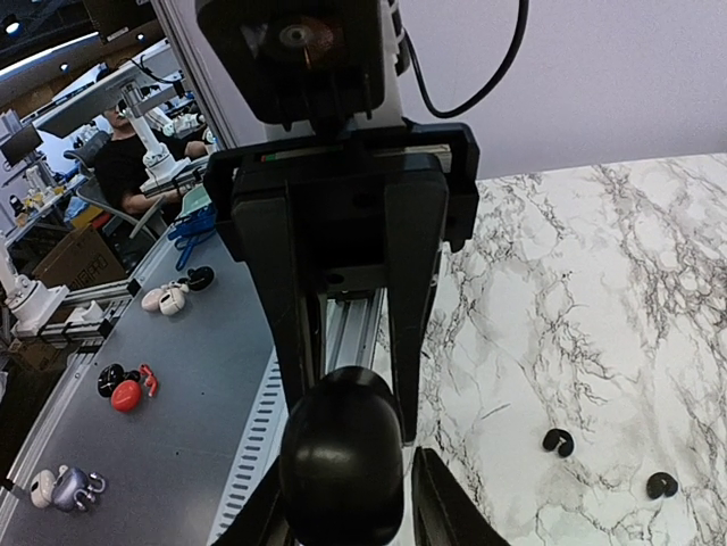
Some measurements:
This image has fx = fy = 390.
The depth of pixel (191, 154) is 123.1 cm.
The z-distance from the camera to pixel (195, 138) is 120.3 cm.
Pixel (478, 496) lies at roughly 25.9 cm from the camera.
